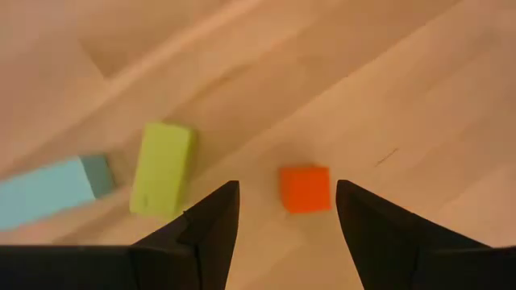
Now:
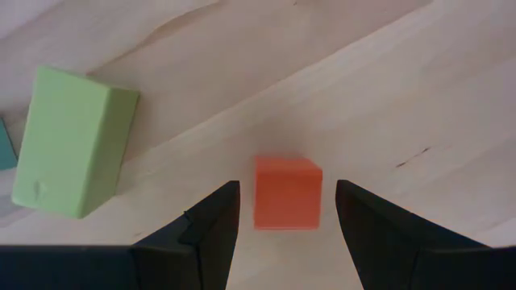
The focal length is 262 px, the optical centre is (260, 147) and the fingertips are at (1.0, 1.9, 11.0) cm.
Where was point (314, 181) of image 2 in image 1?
[323, 178]
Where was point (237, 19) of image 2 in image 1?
[261, 75]
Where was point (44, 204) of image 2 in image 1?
[150, 211]
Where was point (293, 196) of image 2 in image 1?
[312, 188]
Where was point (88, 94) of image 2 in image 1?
[177, 136]
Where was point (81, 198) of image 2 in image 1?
[174, 206]
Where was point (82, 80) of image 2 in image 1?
[173, 127]
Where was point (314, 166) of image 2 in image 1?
[321, 168]
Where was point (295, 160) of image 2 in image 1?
[308, 166]
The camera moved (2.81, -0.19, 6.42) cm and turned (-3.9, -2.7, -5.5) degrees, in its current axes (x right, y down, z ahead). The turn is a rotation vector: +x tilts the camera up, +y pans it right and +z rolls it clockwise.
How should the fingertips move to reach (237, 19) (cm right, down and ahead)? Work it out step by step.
Same point in image 1: (261, 75)
Lens distortion: small
Corrected for the turn = (261, 75) rotated by (3.9, 2.7, 5.5) degrees = (281, 56)
Shift in x = 281 - 237 = 44 px
Pixels from centre = 281 - 260 = 21 px
Depth = (focal length * move right - pixels from centre * move ahead) / shift = (262 * 2.81 - 21 * 6.42) / 44 = (736.22 - 134.82) / 44 = 601.4 / 44 = 13.7 cm
Right of the camera = (x - centre x) * depth / focal length = (237 - 260) * 13.7 / 262 = -1.2 cm
Down from the camera = (y - centre y) * depth / focal length = (19 - 147) * 13.7 / 262 = -6.7 cm
Offset = (right, down, depth) - fingertips = (-1.2, -6.7, 13.7) - (1.0, 1.9, 11.0) = (-2.2, -8.6, 2.7) cm
Between the fingers? no
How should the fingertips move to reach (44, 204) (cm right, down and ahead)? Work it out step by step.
Same point in image 1: (150, 211)
Lens distortion: small
Corrected for the turn = (150, 211) rotated by (3.9, 2.7, 5.5) degrees = (161, 182)
Shift in x = 161 - 44 = 117 px
Pixels from centre = 161 - 260 = -99 px
Depth = (focal length * move right - pixels from centre * move ahead) / shift = (262 * 2.81 - (-99) * 6.42) / 117 = (736.22 - (-635.58)) / 117 = 1371.8 / 117 = 11.7 cm
Right of the camera ≈ -9.8 cm
Down from the camera ≈ 2.6 cm
Offset = (right, down, depth) - fingertips = (-9.8, 2.6, 11.7) - (1.0, 1.9, 11.0) = (-10.8, 0.7, 0.7) cm
Between the fingers? no
